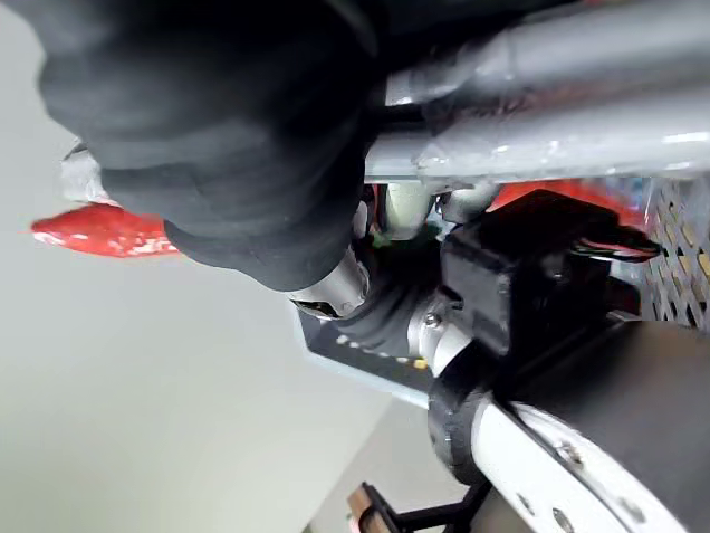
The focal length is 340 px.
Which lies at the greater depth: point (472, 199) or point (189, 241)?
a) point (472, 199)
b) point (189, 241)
a
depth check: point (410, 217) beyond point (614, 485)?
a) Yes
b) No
a
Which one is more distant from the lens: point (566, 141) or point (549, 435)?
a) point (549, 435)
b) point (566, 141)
a
